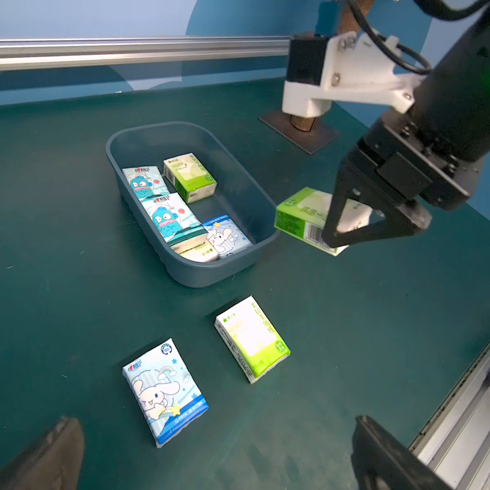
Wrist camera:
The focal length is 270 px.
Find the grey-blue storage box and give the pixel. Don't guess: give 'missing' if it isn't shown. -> (212, 276)
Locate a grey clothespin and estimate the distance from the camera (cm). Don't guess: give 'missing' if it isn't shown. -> missing
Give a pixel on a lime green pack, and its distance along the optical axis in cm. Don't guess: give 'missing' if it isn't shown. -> (189, 176), 40 cm
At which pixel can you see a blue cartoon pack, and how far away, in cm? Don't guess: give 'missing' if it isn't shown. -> (170, 215), 33 cm
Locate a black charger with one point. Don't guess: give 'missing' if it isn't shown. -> missing
